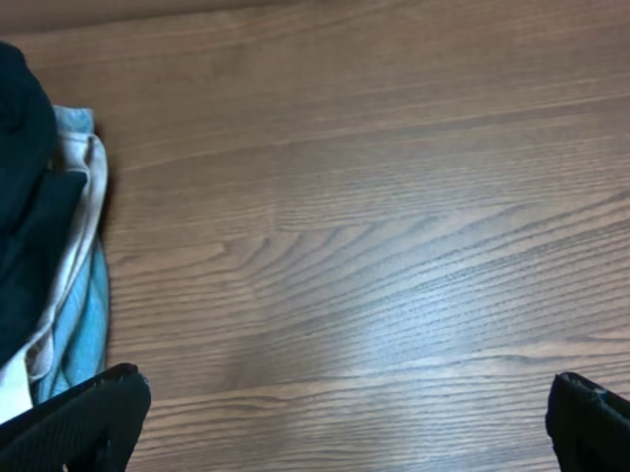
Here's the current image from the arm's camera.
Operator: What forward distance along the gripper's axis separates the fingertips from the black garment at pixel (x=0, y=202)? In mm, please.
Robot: roughly 168 mm
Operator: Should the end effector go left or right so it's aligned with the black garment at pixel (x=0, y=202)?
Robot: left
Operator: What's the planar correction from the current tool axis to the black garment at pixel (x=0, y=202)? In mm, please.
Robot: left by 210 mm and down by 21 mm
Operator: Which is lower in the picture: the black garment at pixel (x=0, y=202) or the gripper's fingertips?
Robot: the gripper's fingertips
